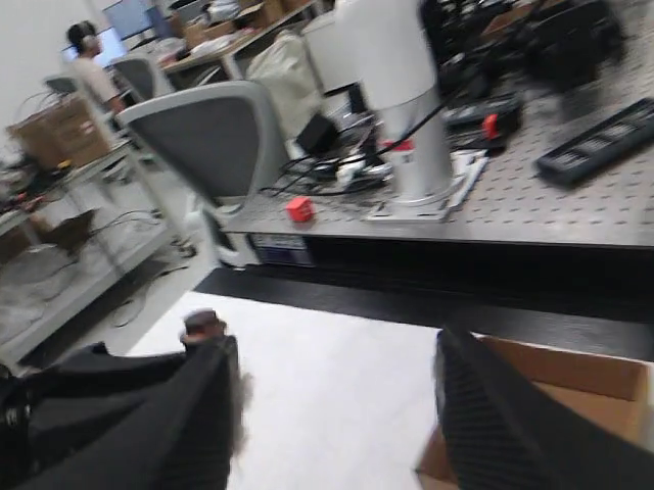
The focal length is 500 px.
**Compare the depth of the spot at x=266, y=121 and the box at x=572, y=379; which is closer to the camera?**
The box at x=572, y=379

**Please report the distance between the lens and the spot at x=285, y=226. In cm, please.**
~85.4cm

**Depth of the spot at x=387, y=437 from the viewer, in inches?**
~20.1in

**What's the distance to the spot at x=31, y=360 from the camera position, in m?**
~2.349m

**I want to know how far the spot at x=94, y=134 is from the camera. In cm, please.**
~248.0cm

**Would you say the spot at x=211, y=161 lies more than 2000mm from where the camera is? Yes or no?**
No

